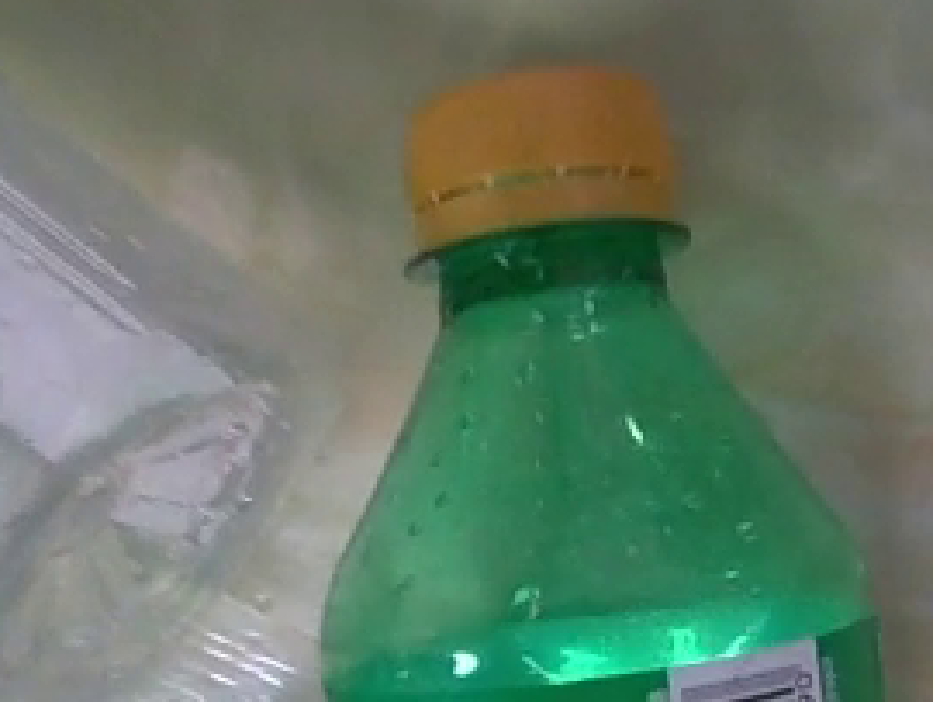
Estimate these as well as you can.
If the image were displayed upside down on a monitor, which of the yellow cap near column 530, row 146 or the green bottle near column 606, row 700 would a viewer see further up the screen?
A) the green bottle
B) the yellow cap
A)
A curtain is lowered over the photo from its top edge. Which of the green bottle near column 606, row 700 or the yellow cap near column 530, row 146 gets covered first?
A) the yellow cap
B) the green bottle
A)
